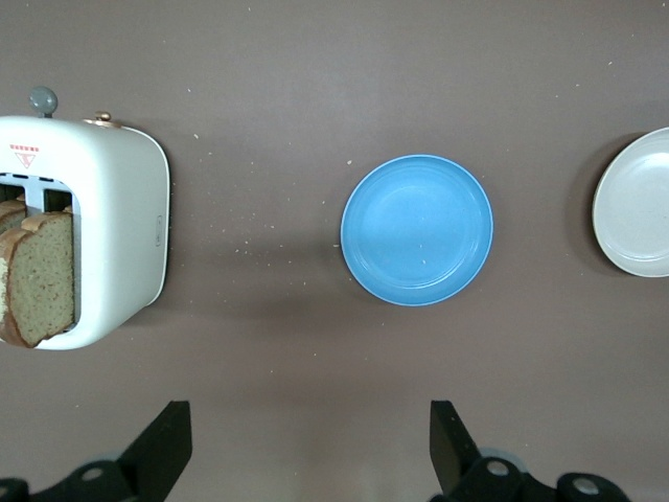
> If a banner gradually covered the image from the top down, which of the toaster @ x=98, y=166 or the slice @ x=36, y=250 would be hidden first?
the toaster
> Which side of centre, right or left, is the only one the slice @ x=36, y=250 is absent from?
right
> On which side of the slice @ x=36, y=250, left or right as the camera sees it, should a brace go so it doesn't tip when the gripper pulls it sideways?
right
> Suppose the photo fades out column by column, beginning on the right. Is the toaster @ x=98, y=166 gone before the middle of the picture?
no
